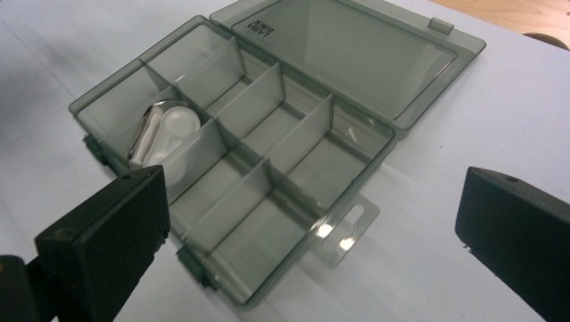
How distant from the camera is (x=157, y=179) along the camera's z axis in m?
0.08

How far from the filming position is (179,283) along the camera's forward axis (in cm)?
18.6

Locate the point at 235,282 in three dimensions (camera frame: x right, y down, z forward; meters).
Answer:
(-0.030, 0.077, 0.183)

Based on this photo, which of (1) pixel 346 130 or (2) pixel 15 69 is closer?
(1) pixel 346 130

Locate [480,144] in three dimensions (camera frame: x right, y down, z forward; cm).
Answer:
(14.2, -1.2, 20.9)

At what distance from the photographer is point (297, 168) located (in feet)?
0.70

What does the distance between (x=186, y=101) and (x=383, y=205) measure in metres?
0.16

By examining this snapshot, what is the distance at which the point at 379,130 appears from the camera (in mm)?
185

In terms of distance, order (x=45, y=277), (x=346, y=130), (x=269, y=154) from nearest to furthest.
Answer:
(x=45, y=277)
(x=269, y=154)
(x=346, y=130)

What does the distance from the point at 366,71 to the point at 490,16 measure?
0.528ft

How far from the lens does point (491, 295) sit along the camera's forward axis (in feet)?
0.54

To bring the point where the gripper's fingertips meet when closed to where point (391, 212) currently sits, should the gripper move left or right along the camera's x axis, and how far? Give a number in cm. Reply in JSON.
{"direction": "right", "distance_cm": 6.2}

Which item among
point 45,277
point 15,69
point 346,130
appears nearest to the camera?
point 45,277

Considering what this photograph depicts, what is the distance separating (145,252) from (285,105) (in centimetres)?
18.4

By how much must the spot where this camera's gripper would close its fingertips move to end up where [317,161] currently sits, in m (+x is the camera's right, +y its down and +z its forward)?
(0.016, -0.006, 0.103)

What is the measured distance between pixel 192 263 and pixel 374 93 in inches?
7.35

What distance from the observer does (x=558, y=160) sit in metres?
0.20

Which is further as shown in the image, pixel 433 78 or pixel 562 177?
pixel 433 78

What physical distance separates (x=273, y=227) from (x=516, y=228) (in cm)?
14.3

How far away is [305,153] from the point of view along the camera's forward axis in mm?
216

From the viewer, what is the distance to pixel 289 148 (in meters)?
0.19

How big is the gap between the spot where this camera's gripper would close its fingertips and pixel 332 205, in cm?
4.9

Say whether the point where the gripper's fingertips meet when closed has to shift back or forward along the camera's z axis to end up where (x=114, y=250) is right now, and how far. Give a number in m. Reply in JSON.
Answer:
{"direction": "back", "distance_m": 0.048}

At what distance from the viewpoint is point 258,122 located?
23.4cm

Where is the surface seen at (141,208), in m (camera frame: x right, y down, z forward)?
(-0.037, 0.012, 0.075)

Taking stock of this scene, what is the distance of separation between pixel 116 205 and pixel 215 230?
0.12 m

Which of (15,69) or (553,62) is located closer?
(553,62)
